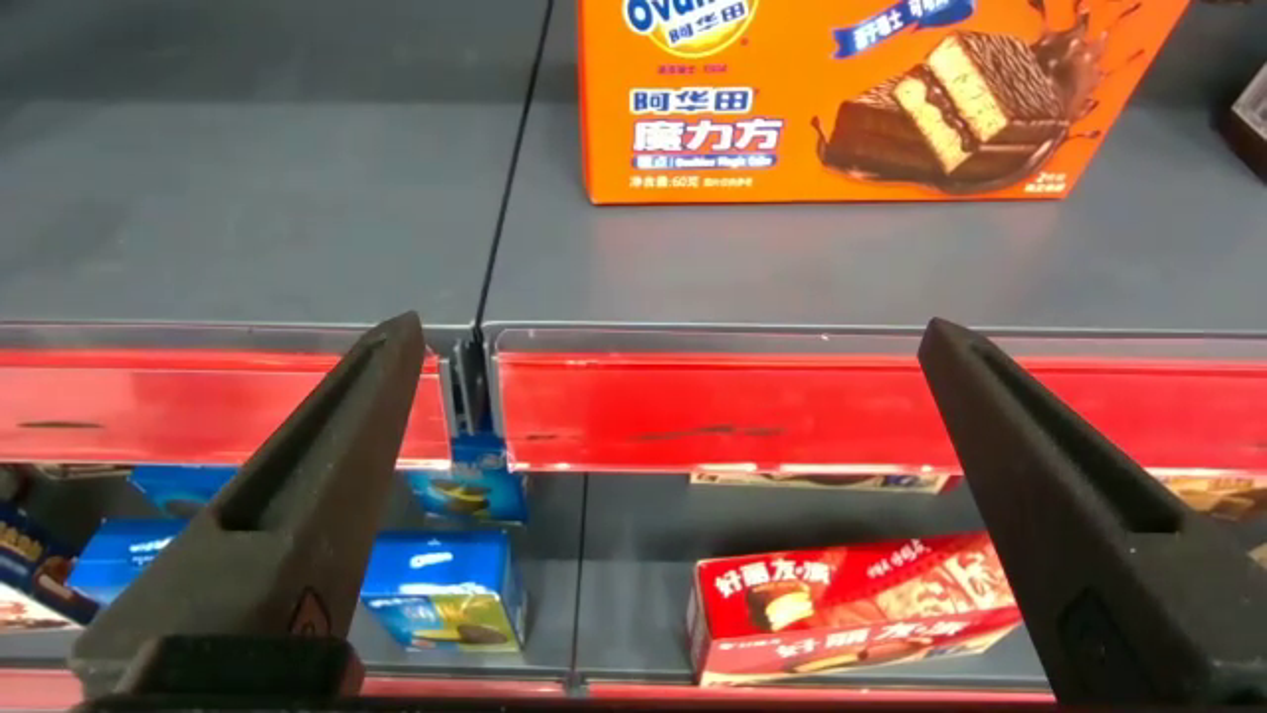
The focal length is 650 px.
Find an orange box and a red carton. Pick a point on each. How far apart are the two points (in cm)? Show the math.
Orange box: at (763, 100), depth ≈ 20.8 cm
Red carton: at (802, 612), depth ≈ 42.4 cm
Gap across the image ≈ 26.1 cm
Depth gap = 42.4 - 20.8 = 21.6 cm
Total distance = sqrt(gap across the image^2 + depth gap^2) = sqrt(26.1^2 + 21.6^2) = 33.9 cm
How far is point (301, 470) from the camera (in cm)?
8.3
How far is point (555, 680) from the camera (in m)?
0.485
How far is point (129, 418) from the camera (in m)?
0.213
